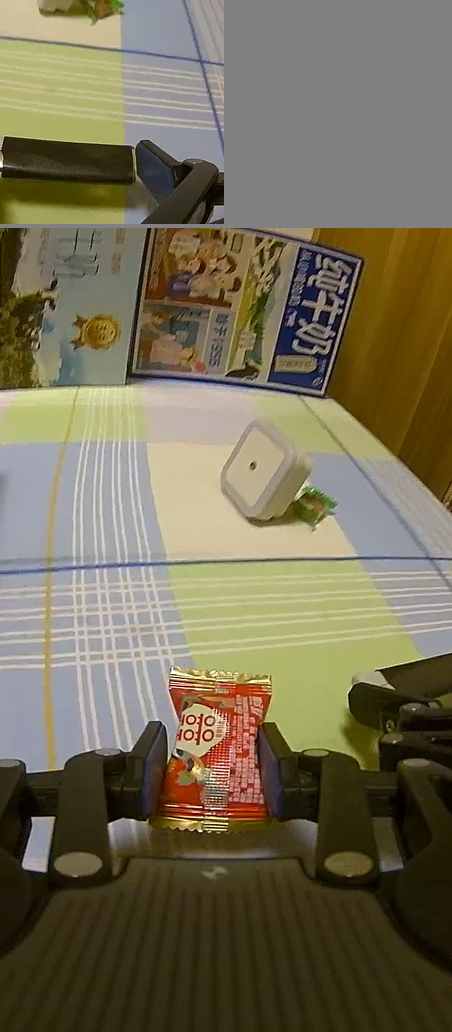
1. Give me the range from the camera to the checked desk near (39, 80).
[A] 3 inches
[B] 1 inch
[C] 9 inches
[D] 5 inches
[C]
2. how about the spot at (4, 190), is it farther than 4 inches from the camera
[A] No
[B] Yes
[B]
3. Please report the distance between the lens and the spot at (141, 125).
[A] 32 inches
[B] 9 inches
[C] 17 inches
[B]
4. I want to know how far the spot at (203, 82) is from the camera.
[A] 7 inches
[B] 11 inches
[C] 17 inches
[B]
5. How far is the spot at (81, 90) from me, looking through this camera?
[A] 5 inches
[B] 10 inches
[B]
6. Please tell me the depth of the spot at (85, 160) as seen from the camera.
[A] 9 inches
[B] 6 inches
[B]
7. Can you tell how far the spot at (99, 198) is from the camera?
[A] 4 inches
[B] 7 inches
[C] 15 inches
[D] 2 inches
[B]
